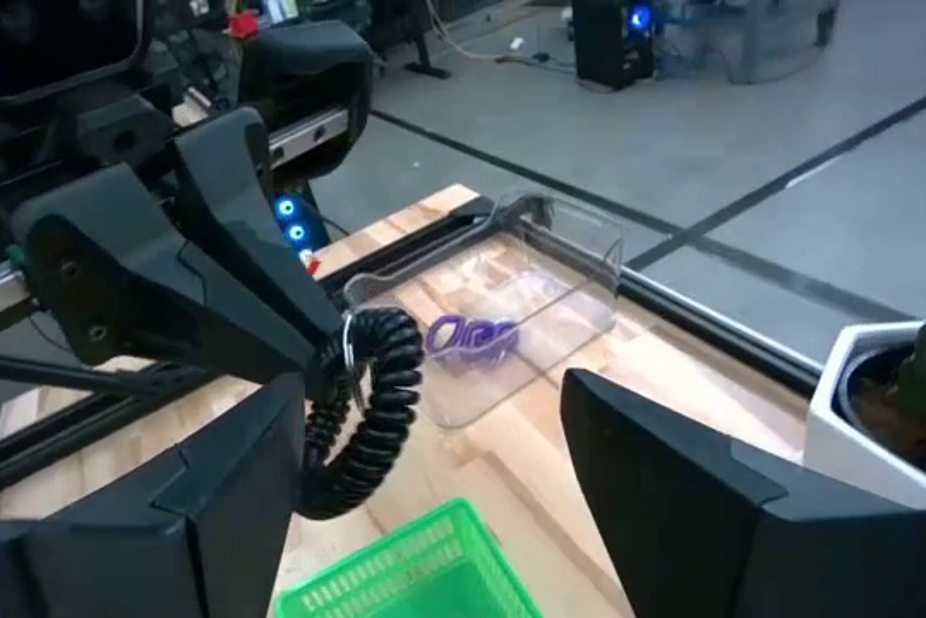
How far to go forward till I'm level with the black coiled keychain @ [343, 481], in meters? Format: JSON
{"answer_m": 0.007}
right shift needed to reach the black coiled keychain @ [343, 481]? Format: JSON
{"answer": false}
